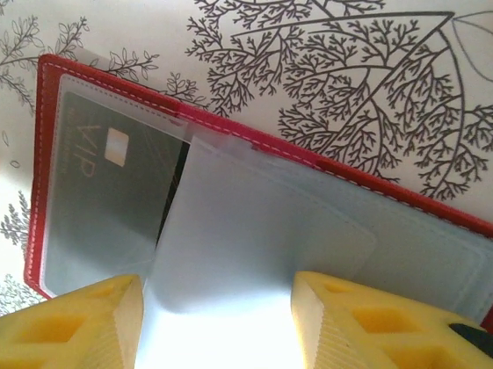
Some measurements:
Horizontally speaking, would a leftward step take the gripper toward the dark VIP card? (yes/no)
=> yes
Looking at the image, are the gripper's fingertips to the left or to the right of the wallet?
=> right
